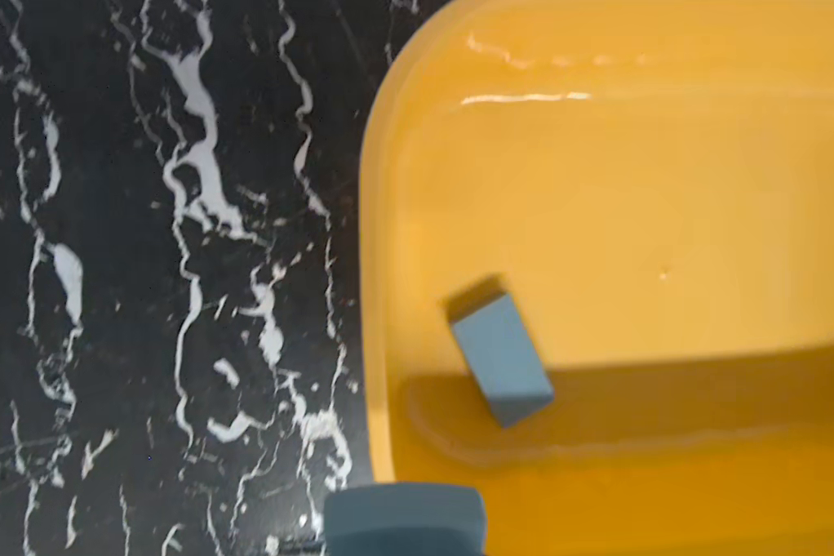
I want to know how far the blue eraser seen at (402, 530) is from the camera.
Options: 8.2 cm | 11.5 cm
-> 8.2 cm
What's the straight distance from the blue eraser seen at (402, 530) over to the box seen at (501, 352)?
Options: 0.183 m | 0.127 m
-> 0.127 m
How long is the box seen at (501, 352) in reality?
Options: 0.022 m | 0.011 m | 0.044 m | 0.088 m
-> 0.044 m
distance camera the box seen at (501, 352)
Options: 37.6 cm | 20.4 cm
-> 20.4 cm
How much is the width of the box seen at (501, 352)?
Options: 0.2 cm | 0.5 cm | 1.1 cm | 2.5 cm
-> 2.5 cm
